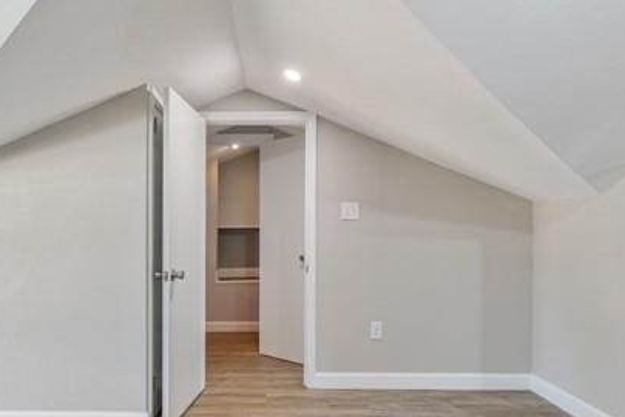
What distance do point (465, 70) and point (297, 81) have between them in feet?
4.22

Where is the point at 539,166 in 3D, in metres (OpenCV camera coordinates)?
(1.18, -0.22, 2.89)

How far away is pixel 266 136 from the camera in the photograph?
15.6 feet

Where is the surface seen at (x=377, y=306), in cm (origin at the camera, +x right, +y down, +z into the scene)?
(45, 70, 372)

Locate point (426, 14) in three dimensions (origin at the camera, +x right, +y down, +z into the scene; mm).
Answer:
(400, -688, 1943)

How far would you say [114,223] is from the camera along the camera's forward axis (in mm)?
2743

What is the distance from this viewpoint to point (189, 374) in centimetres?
307

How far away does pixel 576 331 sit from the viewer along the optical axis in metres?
3.20

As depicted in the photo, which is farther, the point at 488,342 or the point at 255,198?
the point at 255,198

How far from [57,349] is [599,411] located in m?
2.97

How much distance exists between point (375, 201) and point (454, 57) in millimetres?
1743

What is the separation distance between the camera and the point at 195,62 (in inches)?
115

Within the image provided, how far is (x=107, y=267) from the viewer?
2.73 metres

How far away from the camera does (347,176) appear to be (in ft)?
12.4

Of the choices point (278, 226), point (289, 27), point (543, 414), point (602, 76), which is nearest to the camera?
point (602, 76)

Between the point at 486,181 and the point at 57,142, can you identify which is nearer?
the point at 57,142

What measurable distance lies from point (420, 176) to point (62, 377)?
265 centimetres

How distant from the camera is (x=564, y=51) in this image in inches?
80.2

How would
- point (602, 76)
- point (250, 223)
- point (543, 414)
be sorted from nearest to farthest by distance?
point (602, 76) → point (543, 414) → point (250, 223)

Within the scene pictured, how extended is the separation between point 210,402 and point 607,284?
238cm

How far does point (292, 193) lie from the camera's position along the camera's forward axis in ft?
15.0

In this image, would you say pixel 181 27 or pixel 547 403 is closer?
pixel 181 27

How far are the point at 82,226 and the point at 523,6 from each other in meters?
2.27
